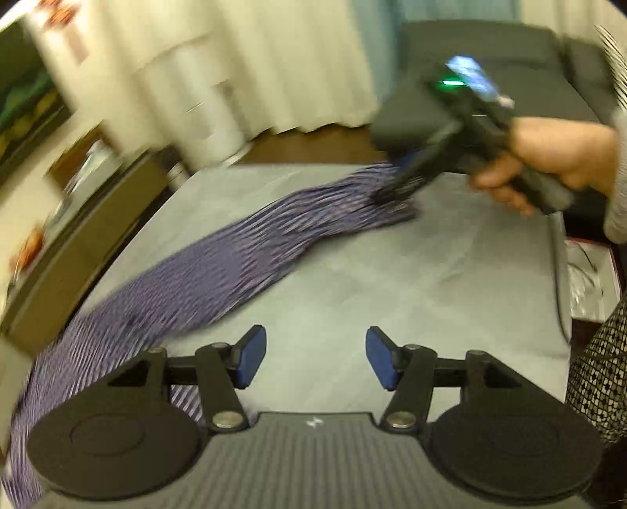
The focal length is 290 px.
Tell which is farther away: the checked shirt @ (220,270) or the spot at (198,219).
spot at (198,219)
what is distance of the spot at (337,156) to the camera
In cm, please. Just the number.
143.4
How far into the scene is the spot at (285,42), counting from the camera (cm)? Just the number.
118.1
